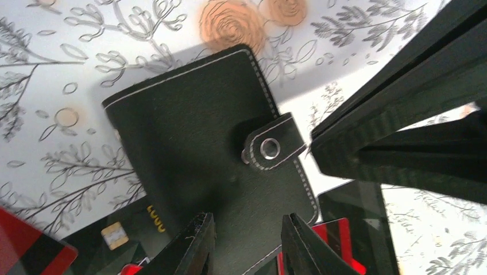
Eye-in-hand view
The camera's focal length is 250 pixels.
Q: What translation of the gripper, in its own frame, lands the fingertips on the black card holder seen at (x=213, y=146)?
A: 1.7 cm left, then 1.7 cm up, then 3.3 cm forward
Q: Where is the red card seen at (x=34, y=255) vertically relative to where my hand is pointing, in the wrist camera image?
A. 2.1 cm down
B. 2.1 cm up
A: A
Q: To get my fingers lined up with the red card seen at (x=34, y=255), which way and how far do I move sideways?
A. 9.4 cm left
B. 9.4 cm right
A: A
